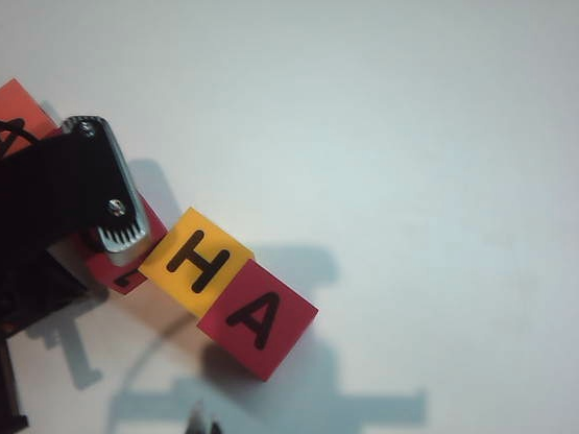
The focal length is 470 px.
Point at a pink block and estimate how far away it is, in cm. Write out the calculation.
Pixel: (258, 318)
Edge pixels: (223, 291), (292, 347)
Apparent span = sqrt((292 - 223)**2 + (347 - 291)**2) = 89 px
True span ~ 5.0 cm
Distance from the camera = focal length * true span / apparent span = 470 * 5.0 / 89 = 26.4 cm
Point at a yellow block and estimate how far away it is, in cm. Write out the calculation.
Pixel: (195, 275)
Edge pixels: (170, 294), (222, 230)
Apparent span = sqrt((222 - 170)**2 + (294 - 230)**2) = 82 px
True span ~ 4.9 cm
Distance from the camera = focal length * true span / apparent span = 470 * 4.9 / 82 = 28.1 cm
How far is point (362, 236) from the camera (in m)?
0.330
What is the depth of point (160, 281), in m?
0.279
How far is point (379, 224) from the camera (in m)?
0.331
